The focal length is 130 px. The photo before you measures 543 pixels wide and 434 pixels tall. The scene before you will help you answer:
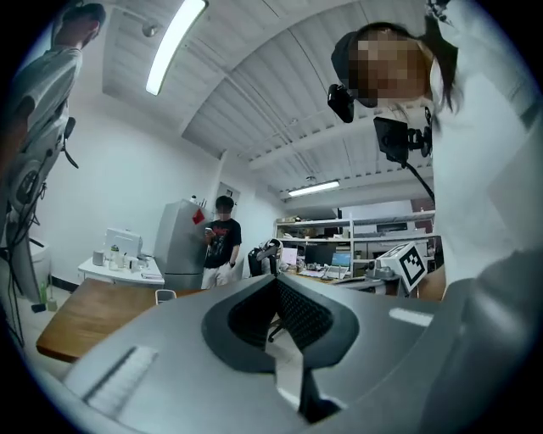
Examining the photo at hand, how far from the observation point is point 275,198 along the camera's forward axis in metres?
3.946

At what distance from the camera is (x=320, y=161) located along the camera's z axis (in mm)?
2543

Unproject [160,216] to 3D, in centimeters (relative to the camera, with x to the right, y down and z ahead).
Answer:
(-164.9, 3.7, 151.2)

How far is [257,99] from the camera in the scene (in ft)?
4.650

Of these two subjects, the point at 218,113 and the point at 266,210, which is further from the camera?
the point at 266,210

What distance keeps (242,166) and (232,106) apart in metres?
1.293

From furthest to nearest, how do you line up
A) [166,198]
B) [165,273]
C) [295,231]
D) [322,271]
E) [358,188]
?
[295,231], [358,188], [322,271], [166,198], [165,273]

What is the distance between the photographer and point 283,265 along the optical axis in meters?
2.388

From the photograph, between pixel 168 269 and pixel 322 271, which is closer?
pixel 168 269

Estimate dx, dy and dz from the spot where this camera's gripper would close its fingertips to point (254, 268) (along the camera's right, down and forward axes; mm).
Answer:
(-351, 905, 2025)

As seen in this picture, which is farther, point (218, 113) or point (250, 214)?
point (250, 214)

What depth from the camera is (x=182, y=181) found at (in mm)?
1829

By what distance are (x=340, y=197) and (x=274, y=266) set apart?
292.1cm

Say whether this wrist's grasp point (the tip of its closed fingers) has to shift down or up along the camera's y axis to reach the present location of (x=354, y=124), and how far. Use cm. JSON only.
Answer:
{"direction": "up", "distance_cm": 136.1}

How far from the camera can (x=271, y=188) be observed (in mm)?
3840

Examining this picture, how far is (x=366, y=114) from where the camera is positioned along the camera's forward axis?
4.333ft

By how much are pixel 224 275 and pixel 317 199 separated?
10.889ft

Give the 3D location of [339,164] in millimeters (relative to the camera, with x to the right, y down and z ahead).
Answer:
(1456, -1087, 2531)

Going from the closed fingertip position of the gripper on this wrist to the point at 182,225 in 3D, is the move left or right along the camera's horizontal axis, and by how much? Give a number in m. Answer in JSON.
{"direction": "left", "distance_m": 1.040}

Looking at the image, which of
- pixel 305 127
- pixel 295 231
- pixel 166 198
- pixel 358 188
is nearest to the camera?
pixel 166 198

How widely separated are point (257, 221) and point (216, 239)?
5.700 feet

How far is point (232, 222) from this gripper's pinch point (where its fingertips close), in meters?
1.552

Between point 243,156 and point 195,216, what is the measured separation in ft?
5.967

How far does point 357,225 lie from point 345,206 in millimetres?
825

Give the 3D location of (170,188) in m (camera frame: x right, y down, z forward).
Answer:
(-1.606, -0.400, 1.666)

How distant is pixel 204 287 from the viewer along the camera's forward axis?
4.129ft

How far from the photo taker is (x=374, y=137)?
5.388 ft
